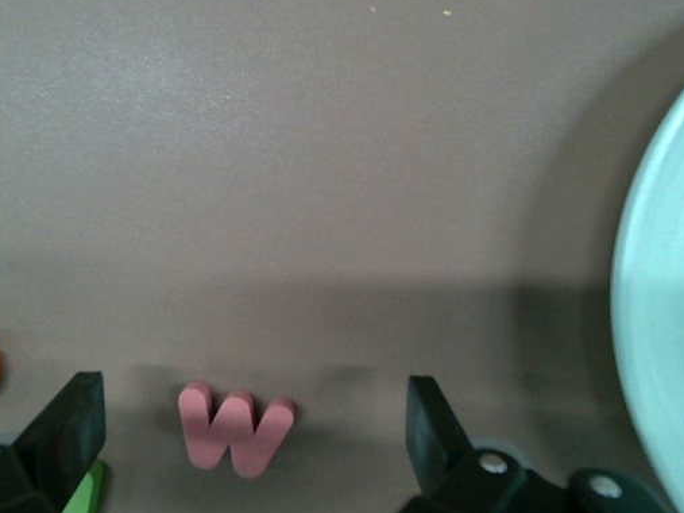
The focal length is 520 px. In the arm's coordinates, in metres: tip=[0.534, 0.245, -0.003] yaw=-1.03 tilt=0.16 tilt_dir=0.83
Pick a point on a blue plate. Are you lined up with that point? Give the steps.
Blue plate: pixel (667, 272)
Going straight down, the gripper lands at: (261, 385)
Gap right in the image ≈ 0.123 m
Gap up in the image ≈ 0.036 m
Image right, in the arm's axes = (cos(yaw), sin(yaw)) = (cos(-1.03), sin(-1.03)) = (0.515, -0.857)
Image up, in the arm's axes = (-sin(yaw), cos(yaw)) = (0.857, 0.515)
Move = gap right × image right + gap up × image up = 0.123 × (0.515, -0.857) + 0.036 × (0.857, 0.515) = (0.094, -0.087) m
New position = tip + move = (0.534, 0.245) + (0.094, -0.087) = (0.628, 0.158) m
Length of the move = √(0.094² + (-0.087)²) = 0.128 m
Lined up (within 0.02 m)? 0.128 ≥ 0.02, so no
